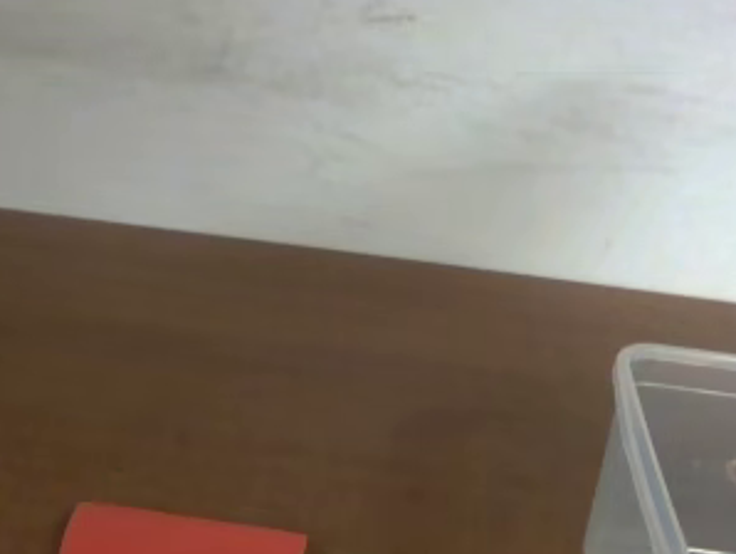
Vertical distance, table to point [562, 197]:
6.4 cm
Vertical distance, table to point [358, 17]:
16.7 cm
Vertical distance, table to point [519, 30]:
17.2 cm
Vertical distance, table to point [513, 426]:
0.0 cm
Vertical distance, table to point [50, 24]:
13.8 cm
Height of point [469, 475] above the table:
0.0 cm
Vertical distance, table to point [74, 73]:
10.7 cm
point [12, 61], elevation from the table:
11.0 cm
